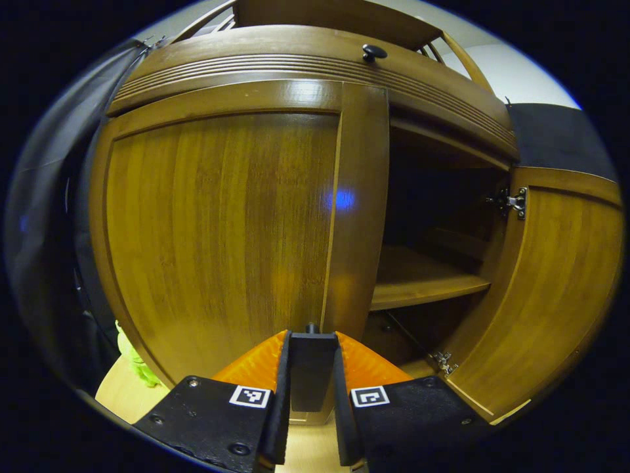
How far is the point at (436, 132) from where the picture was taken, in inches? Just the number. 6.3
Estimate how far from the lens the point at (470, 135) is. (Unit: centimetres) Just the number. 15.4
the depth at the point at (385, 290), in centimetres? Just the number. 23.3
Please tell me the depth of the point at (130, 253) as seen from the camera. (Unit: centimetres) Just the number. 13.2
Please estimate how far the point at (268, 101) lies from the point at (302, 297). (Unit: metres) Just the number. 0.159
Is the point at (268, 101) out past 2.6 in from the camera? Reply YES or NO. YES
